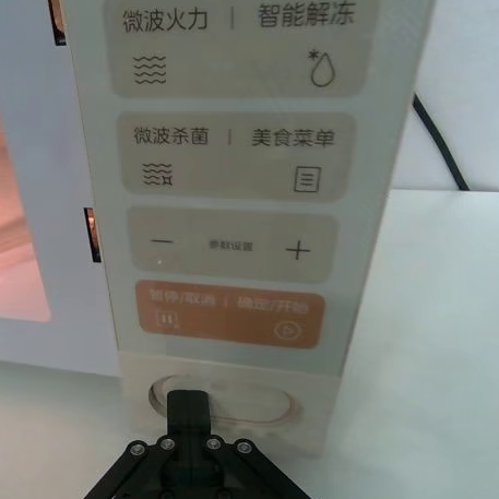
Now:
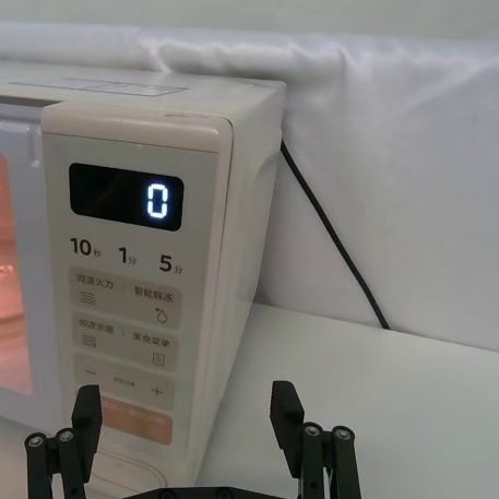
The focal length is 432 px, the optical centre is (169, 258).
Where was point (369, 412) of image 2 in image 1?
[493, 283]
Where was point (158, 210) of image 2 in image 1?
out of view
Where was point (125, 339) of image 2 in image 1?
[234, 149]
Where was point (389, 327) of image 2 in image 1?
[468, 188]
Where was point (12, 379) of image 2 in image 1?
[15, 302]
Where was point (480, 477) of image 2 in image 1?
out of view
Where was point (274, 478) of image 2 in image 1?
[411, 382]
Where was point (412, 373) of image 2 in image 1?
out of view
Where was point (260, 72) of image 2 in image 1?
out of view
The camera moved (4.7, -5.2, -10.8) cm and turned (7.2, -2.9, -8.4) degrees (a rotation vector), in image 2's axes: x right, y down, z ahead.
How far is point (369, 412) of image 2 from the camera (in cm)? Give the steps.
Same point in image 1: (493, 283)
Lens distortion: too large to triangulate
Estimated depth ~ 37.6 cm
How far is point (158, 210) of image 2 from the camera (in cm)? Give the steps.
Same point in image 1: out of view, so can't triangulate
Estimated depth ~ 18.3 cm
